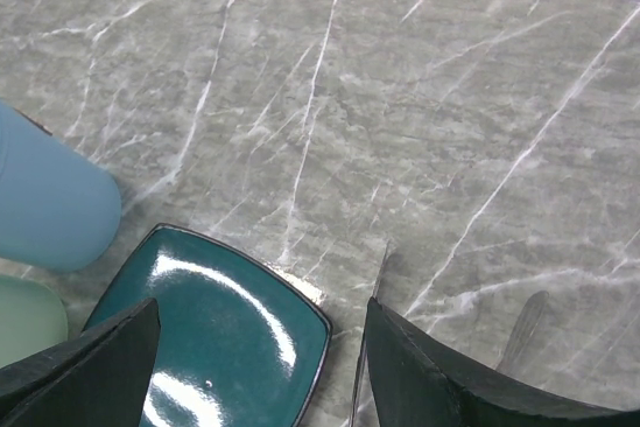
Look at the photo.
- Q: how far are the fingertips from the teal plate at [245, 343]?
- 8.0 in
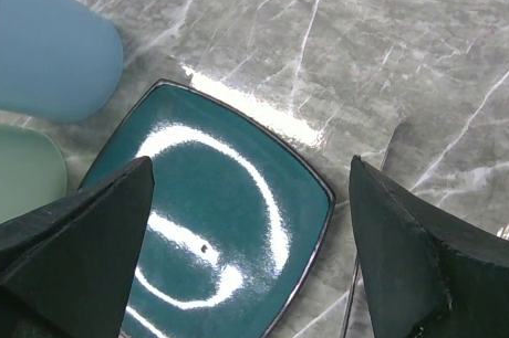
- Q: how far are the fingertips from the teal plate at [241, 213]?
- 6.9 in
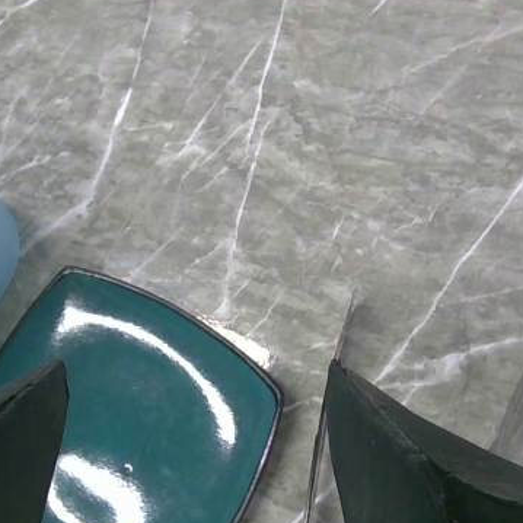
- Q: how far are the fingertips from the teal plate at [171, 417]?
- 7.9 in
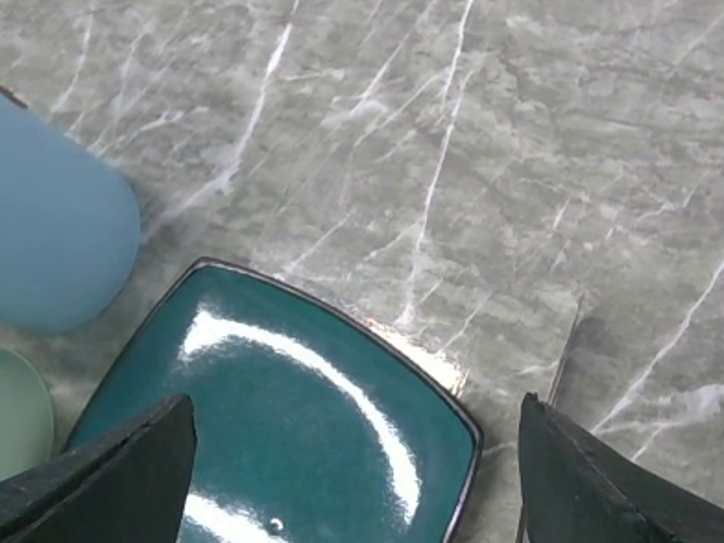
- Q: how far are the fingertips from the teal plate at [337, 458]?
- 7.4 in
